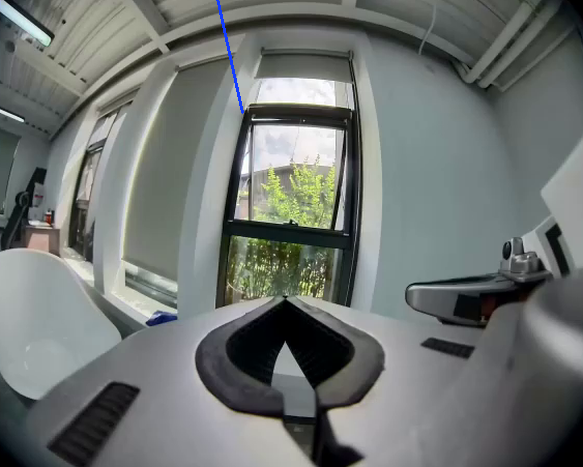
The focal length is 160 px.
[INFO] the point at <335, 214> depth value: 101.4 cm
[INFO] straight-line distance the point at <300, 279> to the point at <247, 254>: 39.3 cm
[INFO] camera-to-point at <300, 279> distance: 103.8 cm
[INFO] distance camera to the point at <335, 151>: 100.1 cm
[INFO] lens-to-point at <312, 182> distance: 101.8 cm
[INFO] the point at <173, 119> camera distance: 82.0 cm
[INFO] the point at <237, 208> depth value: 96.7 cm
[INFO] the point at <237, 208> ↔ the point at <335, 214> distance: 63.7 cm
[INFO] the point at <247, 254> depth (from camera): 104.6 cm
